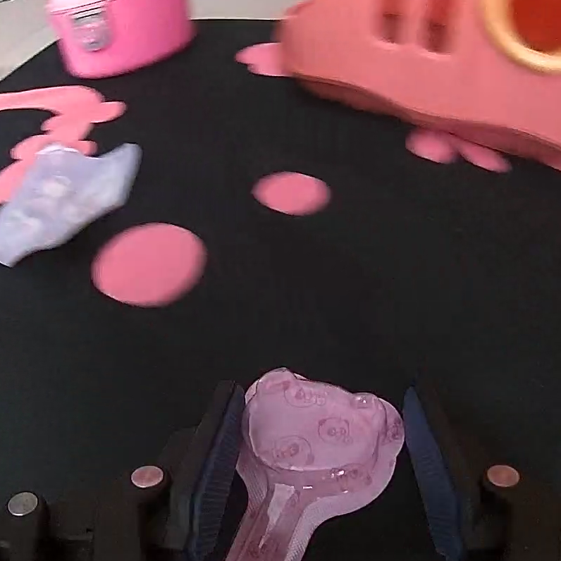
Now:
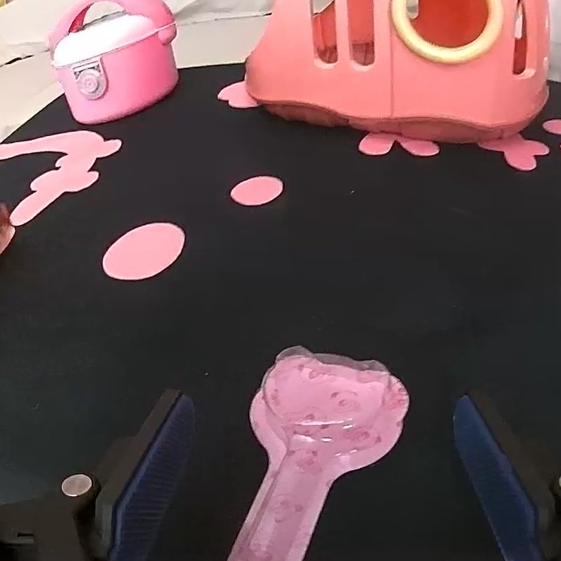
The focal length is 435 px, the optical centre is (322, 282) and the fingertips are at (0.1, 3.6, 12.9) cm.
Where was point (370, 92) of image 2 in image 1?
[437, 86]
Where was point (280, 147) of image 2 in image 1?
[315, 135]
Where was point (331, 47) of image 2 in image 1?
[394, 24]
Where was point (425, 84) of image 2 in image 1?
[504, 87]
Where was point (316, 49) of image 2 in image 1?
[376, 24]
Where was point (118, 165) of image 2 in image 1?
[118, 136]
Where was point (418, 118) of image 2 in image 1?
[490, 126]
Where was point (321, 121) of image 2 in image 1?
[364, 106]
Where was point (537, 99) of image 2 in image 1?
out of view
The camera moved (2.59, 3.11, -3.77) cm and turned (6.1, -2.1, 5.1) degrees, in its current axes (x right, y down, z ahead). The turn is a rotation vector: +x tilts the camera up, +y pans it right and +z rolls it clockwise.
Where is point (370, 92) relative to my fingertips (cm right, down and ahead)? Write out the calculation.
Match in image 1: (437, 86)
Lens distortion: large, but it has little effect on this depth
Without the rotation = (437, 86) rotated by (-6.1, 2.1, -5.1) degrees = (434, 128)
Parallax in x = 434 - 370 = 64 px
Pixels from centre = 434 - 322 = 112 px
Depth = (focal length * move right - pixels from centre * move ahead) / parallax = (435 * 2.59 - 112 * (-3.77)) / 64 = (1126.65 - (-422.24)) / 64 = 1548.89 / 64 = 24.2 cm
Right of the camera: about 2.8 cm
Down from the camera: about -11.4 cm
Offset = (right, down, depth) - fingertips = (2.8, -11.4, 24.2) - (0.1, 3.6, 12.9) = (2.7, -15.0, 11.3) cm
Would closing now pinch that exact spot? no
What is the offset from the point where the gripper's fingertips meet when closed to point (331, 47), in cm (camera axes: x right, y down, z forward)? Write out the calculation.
Match in image 1: (394, 24)
Lens distortion: too large to triangulate
Depth by eye: about 22.6 cm
Right of the camera: about 0.5 cm
Down from the camera: about -13.7 cm
Offset = (right, down, depth) - fingertips = (0.5, -13.7, 22.6) - (0.1, 3.6, 12.9) = (0.4, -17.3, 9.7) cm
Would closing now pinch that exact spot? no
